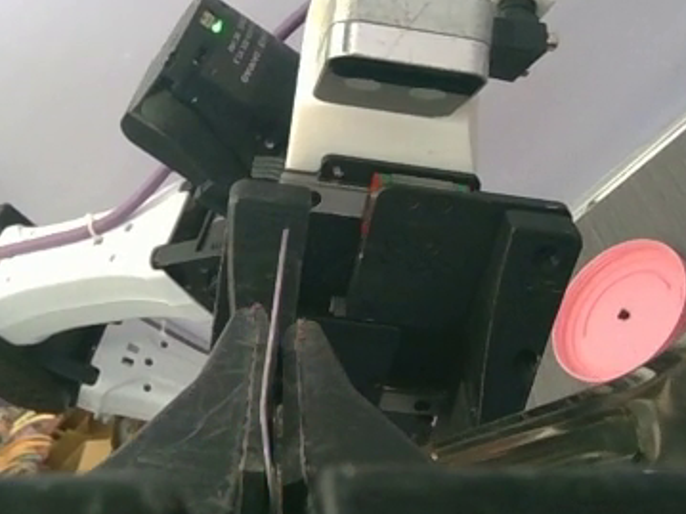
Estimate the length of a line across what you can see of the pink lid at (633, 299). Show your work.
Real size ~ 12.0 cm
Endpoints: (563, 363), (679, 258)
Size in pixels = sqrt((679 - 563)**2 + (363 - 258)**2) = 156 px
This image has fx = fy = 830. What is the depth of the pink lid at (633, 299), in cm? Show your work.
Depth = focal length * real size / size in pixels = 830 * 12.0 / 156 = 63.8 cm
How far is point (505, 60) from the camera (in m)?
0.22
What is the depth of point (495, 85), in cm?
78.2
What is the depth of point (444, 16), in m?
0.21
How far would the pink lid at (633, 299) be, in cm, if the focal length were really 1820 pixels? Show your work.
Depth = focal length * real size / size in pixels = 1820 * 12.0 / 156 = 140.0 cm
